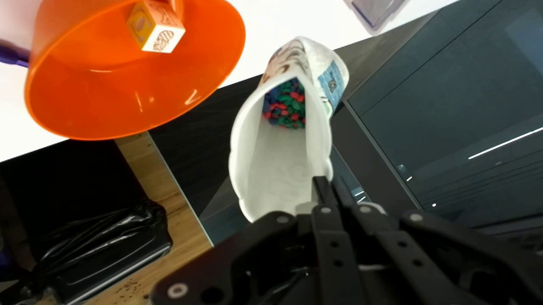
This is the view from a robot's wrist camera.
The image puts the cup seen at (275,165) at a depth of twenty centimetres.
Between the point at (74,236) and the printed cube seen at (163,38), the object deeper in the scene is the point at (74,236).
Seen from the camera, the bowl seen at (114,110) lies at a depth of thirty-one centimetres.
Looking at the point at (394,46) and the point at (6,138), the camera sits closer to the point at (6,138).
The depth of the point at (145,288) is one hundred forty-nine centimetres.
